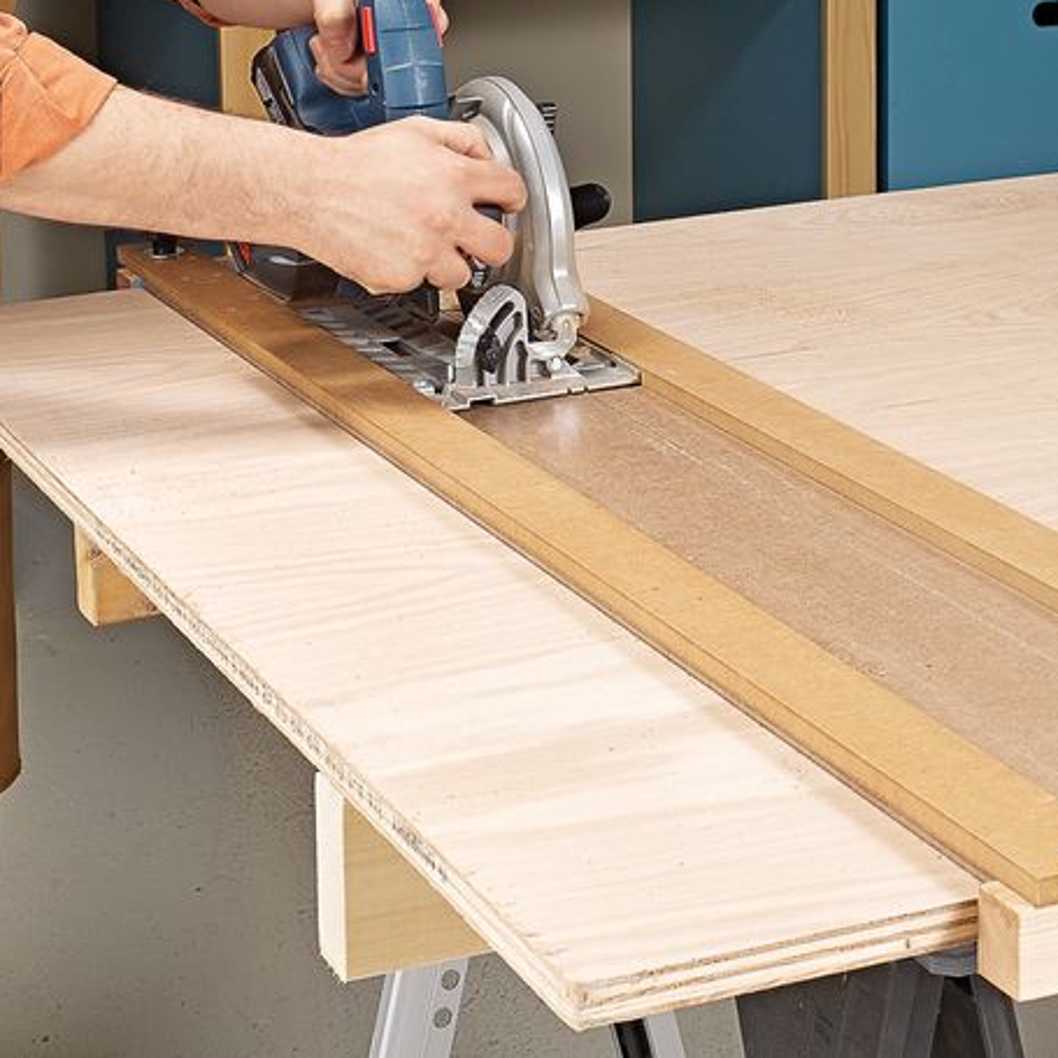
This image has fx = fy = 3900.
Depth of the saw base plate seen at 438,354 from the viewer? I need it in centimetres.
231.4cm
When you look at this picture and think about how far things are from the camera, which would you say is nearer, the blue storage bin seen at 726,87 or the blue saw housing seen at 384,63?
the blue saw housing
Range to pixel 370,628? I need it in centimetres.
191.6cm
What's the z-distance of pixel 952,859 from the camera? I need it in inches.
67.1in
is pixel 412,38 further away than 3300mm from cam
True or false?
false
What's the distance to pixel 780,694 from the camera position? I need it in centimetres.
181.7cm
